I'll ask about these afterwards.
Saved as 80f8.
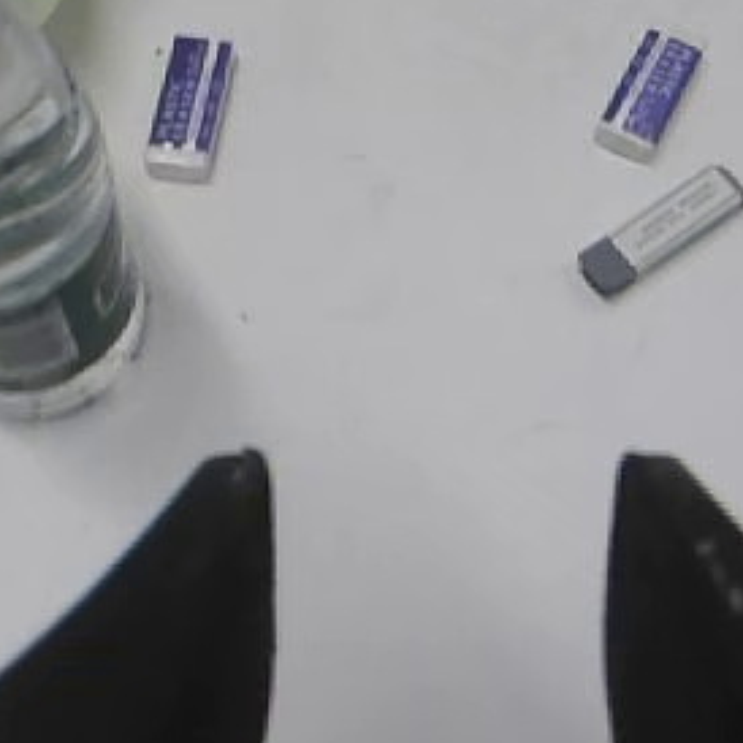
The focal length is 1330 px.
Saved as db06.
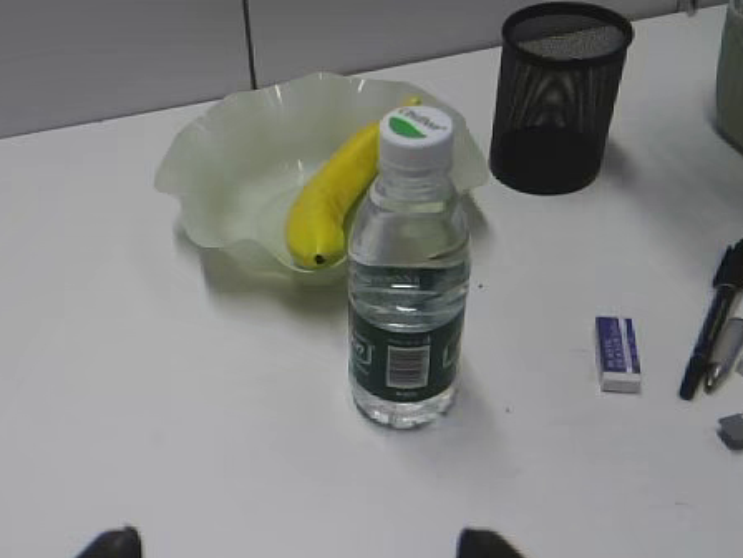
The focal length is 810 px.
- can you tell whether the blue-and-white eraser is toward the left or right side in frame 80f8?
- left
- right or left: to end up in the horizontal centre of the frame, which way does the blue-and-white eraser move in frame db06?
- left
